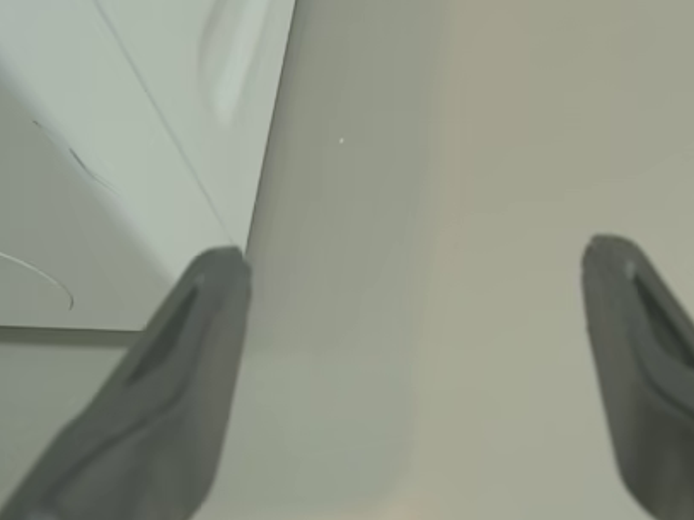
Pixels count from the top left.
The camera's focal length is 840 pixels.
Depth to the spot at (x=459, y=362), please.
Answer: Roughly 16.4 in
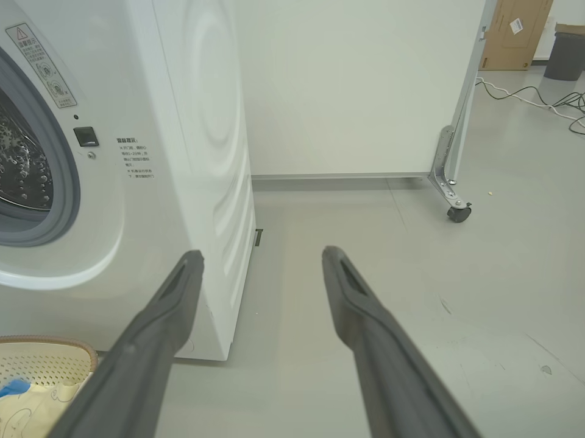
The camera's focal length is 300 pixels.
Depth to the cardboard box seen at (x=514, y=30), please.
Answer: Roughly 90.5 in
